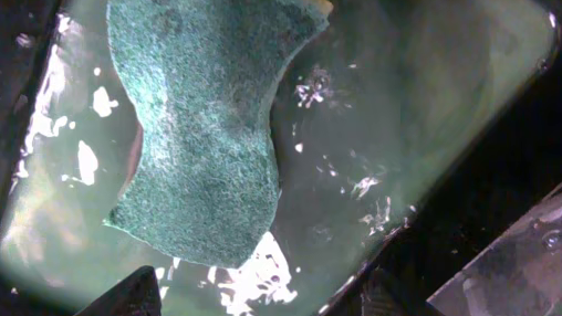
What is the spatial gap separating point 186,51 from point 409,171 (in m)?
0.109

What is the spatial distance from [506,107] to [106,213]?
18.9 centimetres

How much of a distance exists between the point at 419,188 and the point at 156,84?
0.123 meters

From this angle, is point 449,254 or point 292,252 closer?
point 449,254

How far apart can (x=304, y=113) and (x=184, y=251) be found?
0.081m

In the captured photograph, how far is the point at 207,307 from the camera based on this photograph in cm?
20.4

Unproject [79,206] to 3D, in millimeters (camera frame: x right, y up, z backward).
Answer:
(-102, -24, -175)

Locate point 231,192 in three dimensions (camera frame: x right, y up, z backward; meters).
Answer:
(-0.021, -0.015, -0.152)

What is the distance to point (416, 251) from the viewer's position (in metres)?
0.174

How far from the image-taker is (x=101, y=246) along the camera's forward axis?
0.186 m

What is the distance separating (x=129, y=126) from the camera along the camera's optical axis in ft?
0.514

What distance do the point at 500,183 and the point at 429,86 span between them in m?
0.051

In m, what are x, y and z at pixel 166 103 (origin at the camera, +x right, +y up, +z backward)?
(-0.042, 0.020, -0.130)

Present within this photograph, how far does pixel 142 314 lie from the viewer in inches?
3.23

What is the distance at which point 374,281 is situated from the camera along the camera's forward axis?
8.9 centimetres

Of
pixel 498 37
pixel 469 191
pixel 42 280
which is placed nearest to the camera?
pixel 498 37

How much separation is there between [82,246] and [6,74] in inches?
3.80

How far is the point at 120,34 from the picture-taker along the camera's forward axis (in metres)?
0.125

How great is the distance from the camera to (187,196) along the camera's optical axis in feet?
0.490

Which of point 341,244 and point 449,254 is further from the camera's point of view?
point 341,244

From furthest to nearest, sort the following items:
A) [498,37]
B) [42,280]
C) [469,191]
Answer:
1. [42,280]
2. [469,191]
3. [498,37]

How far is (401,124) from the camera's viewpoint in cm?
15.4
